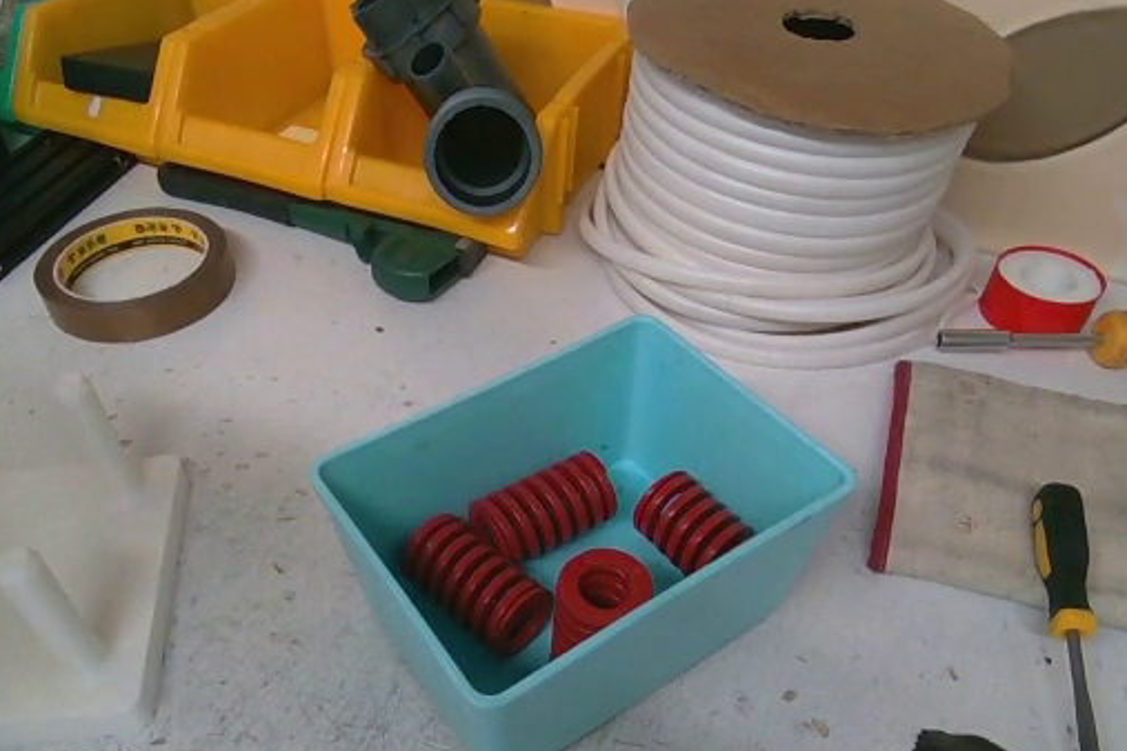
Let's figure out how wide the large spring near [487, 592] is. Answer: Around 2.5 centimetres.
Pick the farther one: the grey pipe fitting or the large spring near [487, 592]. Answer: The grey pipe fitting.
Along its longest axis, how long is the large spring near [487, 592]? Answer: Around 5.5 centimetres.
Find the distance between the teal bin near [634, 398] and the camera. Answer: Around 35.1 centimetres.
